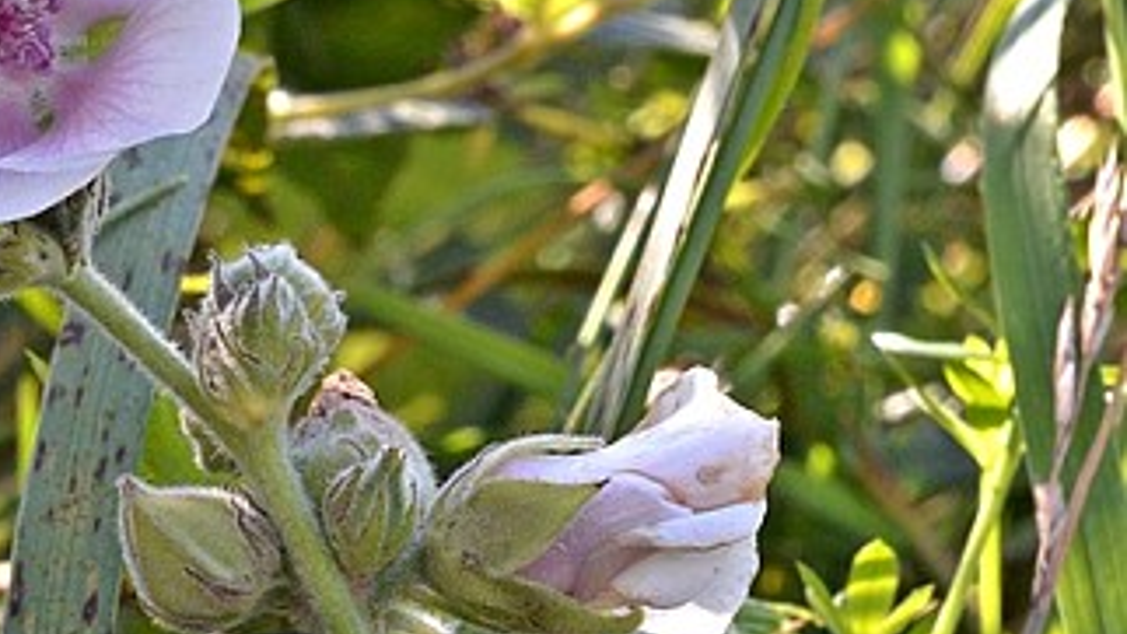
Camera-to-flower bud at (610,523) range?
approx. 354 mm

